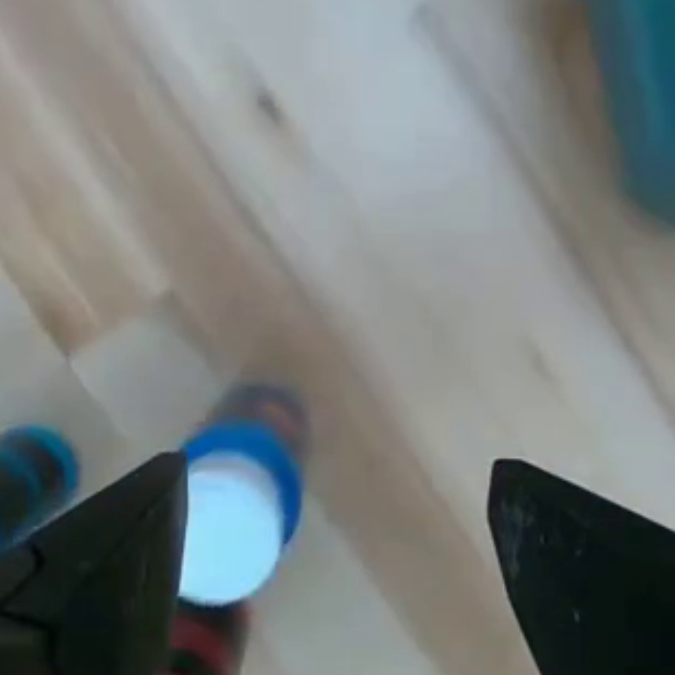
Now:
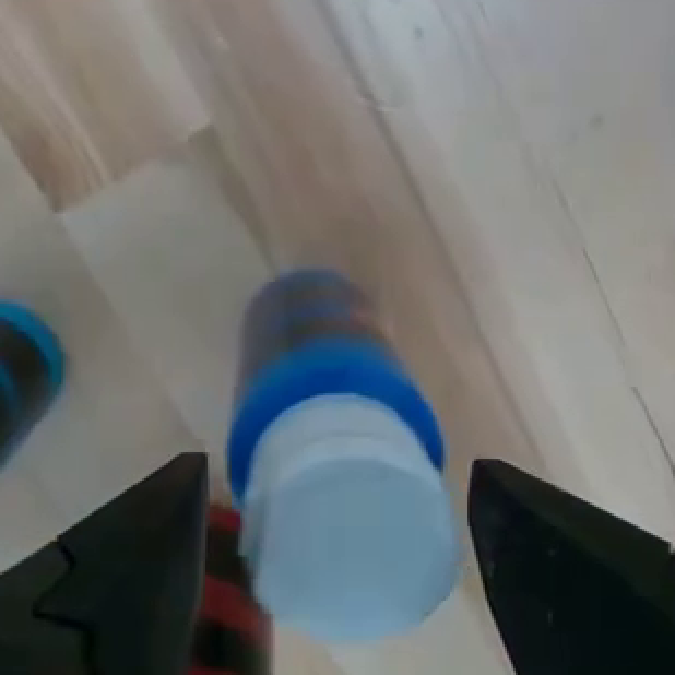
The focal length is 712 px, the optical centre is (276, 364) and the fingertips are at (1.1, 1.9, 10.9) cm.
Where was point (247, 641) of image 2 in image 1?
[217, 666]
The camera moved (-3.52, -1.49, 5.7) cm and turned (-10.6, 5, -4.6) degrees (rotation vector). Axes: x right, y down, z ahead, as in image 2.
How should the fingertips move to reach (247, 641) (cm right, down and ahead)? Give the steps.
Same point in image 1: (217, 666)
Lens distortion: small
Corrected for the turn = (217, 666) rotated by (10.6, -5, 4.6) degrees = (141, 515)
Shift in y = 515 - 641 = -126 px
Pixels from centre = 515 - 364 = 151 px
Depth = (focal length · move down - pixels from centre · move ahead) / shift = (712 · (-1.49) - 151 · 5.7) / (-126) = (-1060.88 - 860.7) / (-126) = -1921.58 / (-126) = 15.3 cm
Right of the camera = (x - centre x) · depth / focal length = (247 - 276) · 15.3 / 712 = -0.6 cm
Down from the camera = (y - centre y) · depth / focal length = (641 - 364) · 15.3 / 712 = 6.0 cm
From the fingertips = (right, down, depth) - fingertips = (-0.6, 6.0, 15.3) - (1.1, 1.9, 10.9) = (-1.7, 4.1, 4.4) cm
Between the fingers? no
